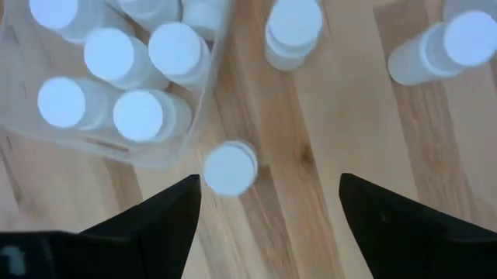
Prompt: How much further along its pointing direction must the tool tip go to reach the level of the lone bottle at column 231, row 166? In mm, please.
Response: Approximately 63 mm.

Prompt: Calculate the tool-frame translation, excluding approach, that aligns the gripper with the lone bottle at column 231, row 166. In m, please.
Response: 0.024 m left, 0.020 m down.

